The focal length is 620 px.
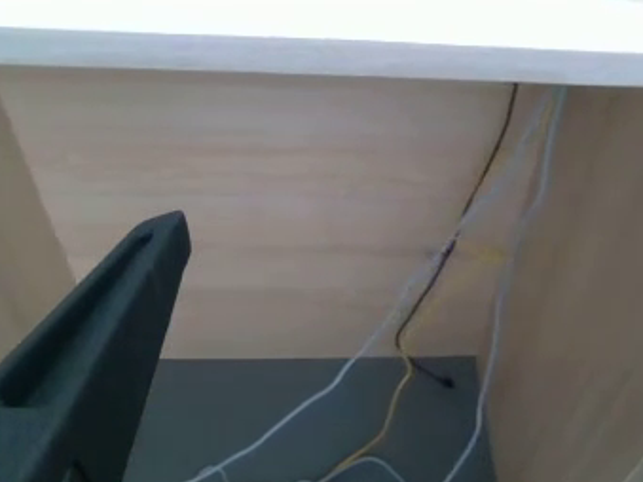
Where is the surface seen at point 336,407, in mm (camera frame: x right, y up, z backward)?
(30, -306, -1170)

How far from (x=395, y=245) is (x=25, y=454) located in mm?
964

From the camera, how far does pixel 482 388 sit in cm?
115.9

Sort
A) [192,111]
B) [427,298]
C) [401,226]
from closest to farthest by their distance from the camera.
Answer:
1. [192,111]
2. [401,226]
3. [427,298]

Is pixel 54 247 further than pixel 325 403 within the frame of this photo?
No

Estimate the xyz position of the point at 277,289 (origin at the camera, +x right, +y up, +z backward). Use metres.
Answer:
(-0.072, -0.084, -1.108)

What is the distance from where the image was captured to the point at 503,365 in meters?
1.05

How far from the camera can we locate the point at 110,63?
26.0cm

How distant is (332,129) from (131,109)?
0.865 feet

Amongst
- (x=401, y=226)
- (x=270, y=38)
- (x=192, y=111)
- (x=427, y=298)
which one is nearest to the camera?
(x=270, y=38)

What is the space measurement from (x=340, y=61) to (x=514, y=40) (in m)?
0.07

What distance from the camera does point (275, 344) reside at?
1.22 m

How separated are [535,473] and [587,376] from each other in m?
0.23

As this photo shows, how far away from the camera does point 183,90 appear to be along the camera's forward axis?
847 mm

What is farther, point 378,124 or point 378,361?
point 378,361

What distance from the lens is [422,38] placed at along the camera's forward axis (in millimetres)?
256

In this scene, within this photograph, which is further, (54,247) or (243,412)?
(243,412)

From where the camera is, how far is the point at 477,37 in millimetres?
262

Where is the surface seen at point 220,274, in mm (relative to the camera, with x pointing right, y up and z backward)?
(-165, -57, -1087)

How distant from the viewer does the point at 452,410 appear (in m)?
1.16

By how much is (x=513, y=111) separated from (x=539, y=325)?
30.4 centimetres

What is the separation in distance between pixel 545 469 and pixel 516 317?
234 mm

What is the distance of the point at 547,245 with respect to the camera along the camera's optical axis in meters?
0.85
